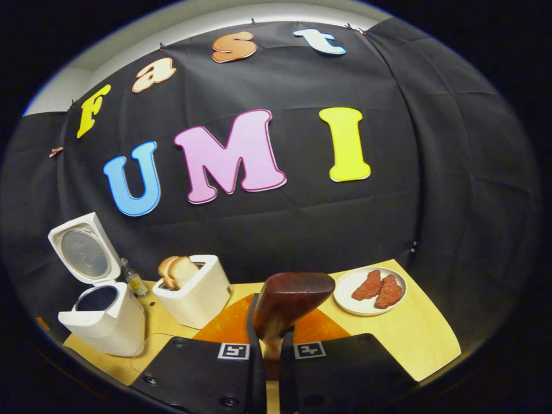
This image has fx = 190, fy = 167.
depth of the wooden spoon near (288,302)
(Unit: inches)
2.5

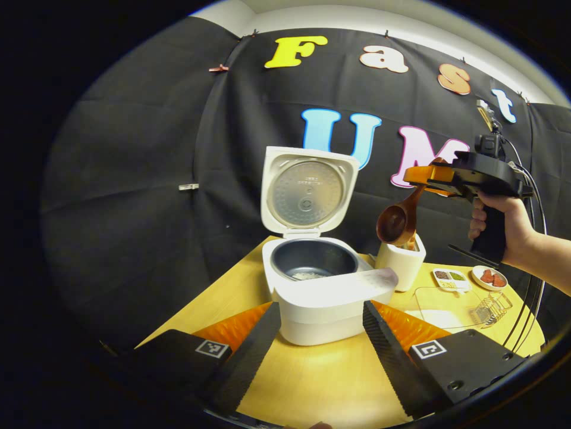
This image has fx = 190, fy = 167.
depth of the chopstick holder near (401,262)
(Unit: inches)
17.5

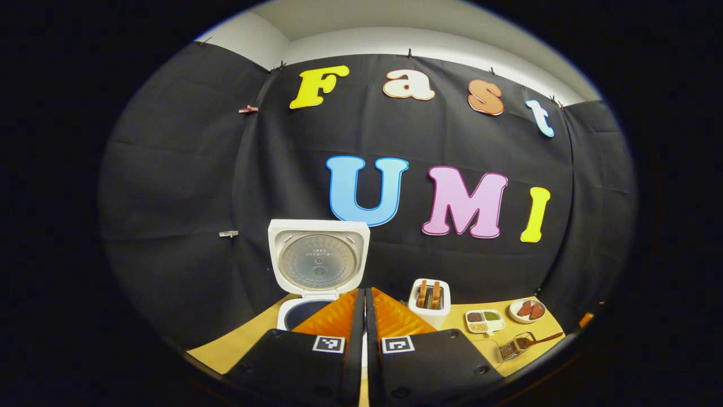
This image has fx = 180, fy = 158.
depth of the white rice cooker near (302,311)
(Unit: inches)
15.4

